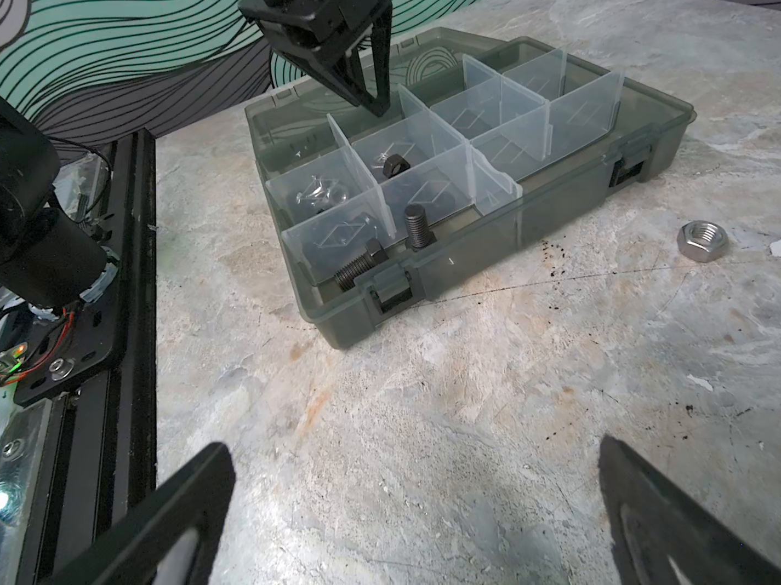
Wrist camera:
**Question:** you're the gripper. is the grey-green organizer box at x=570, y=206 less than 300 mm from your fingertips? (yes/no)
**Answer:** Yes.

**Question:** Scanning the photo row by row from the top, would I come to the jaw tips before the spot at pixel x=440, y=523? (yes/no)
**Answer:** Yes.

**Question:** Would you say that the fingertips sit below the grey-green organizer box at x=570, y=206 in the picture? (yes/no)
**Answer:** Yes.

